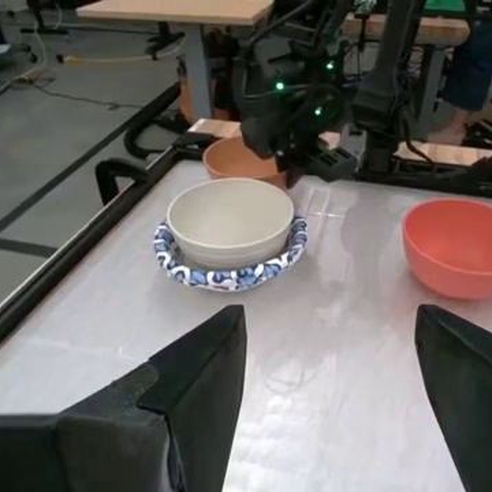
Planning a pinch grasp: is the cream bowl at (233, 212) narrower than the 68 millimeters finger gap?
nope
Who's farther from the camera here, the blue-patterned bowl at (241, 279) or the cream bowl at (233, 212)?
the cream bowl
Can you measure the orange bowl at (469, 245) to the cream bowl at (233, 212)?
339 millimeters
